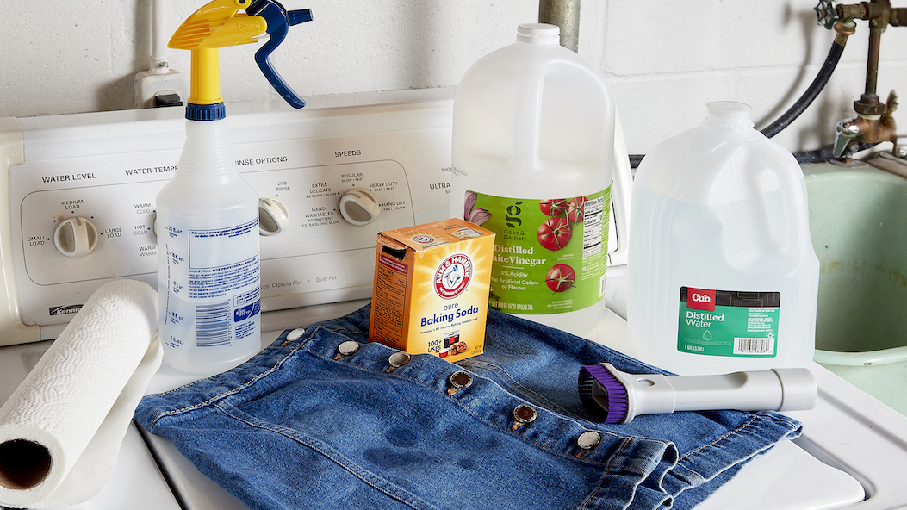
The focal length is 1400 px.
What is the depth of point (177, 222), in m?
1.313
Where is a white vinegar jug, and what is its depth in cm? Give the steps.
Pixel: (537, 175)
Endpoints: (520, 26), (556, 326)
Size in the image = sqrt((556 - 520)^2 + (326 - 26)^2) = 302 px
Physical size ≈ 31.2 cm
Distance = focal length * physical size / size in the image = 1400 * 31.2 / 302 = 144.6 cm
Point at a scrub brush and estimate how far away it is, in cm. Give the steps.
Pixel: (691, 391)
Endpoints: (580, 393), (815, 388)
Size in the image = sqrt((815 - 580)^2 + (393 - 388)^2) = 235 px
Physical size ≈ 21.6 cm
Distance = focal length * physical size / size in the image = 1400 * 21.6 / 235 = 128.7 cm
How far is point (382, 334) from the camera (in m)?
1.385
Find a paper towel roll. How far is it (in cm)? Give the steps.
Pixel: (71, 404)
Endpoints: (6, 506), (151, 289)
Size in the image = sqrt((151 - 6)^2 + (506 - 289)^2) = 261 px
Physical size ≈ 21.9 cm
Distance = focal length * physical size / size in the image = 1400 * 21.9 / 261 = 117.5 cm
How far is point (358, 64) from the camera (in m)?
1.739
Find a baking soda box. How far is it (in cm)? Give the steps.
Pixel: (432, 289)
Endpoints: (417, 352), (450, 218)
Size in the image = sqrt((450 - 417)^2 + (352 - 218)^2) = 138 px
Physical size ≈ 13.5 cm
Distance = focal length * physical size / size in the image = 1400 * 13.5 / 138 = 137.0 cm
